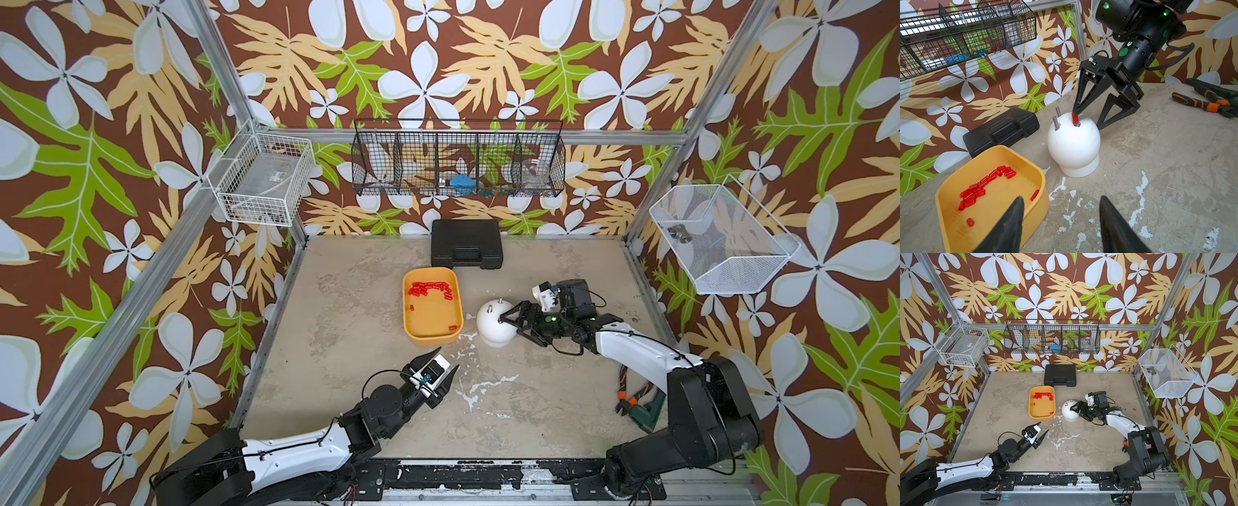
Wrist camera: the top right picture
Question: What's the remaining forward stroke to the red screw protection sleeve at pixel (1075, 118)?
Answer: It's 17.8 centimeters.

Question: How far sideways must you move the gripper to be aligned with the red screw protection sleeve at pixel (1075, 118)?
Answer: Probably 2.3 centimeters to the right.

